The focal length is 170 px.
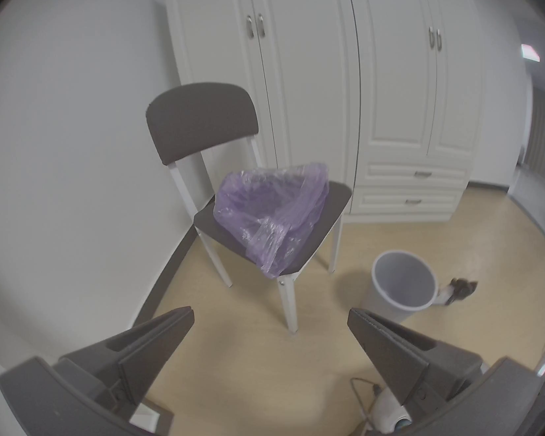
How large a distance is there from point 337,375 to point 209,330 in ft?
1.713

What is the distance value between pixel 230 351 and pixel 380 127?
1.138 meters

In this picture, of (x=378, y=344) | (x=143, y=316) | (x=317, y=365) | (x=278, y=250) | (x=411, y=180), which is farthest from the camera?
(x=411, y=180)

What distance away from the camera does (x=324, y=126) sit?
70.5 cm

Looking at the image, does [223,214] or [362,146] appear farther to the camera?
[362,146]

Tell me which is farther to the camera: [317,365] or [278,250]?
[317,365]

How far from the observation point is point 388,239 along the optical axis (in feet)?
2.814

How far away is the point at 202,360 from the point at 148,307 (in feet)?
1.233

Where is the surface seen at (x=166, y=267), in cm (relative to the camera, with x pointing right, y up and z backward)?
(-57.5, -26.7, -81.3)

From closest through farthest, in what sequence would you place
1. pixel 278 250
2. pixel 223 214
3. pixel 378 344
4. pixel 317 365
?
pixel 378 344 < pixel 278 250 < pixel 223 214 < pixel 317 365

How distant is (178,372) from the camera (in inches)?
17.81

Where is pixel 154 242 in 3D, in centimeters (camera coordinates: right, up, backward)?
(-60.5, -12.0, -76.4)

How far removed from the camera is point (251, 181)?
0.536 meters

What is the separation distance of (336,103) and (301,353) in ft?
3.267

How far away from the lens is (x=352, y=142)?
0.725m

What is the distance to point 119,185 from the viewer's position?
0.565 m

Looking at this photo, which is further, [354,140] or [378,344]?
[354,140]

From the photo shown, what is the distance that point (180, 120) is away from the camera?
39.6 centimetres

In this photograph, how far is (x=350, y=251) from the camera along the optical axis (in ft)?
2.760

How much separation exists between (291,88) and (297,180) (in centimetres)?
44.5

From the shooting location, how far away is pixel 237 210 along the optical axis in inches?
14.97

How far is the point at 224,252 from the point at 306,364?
0.713 metres

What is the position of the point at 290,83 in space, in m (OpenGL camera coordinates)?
(0.078, 0.566, -0.611)
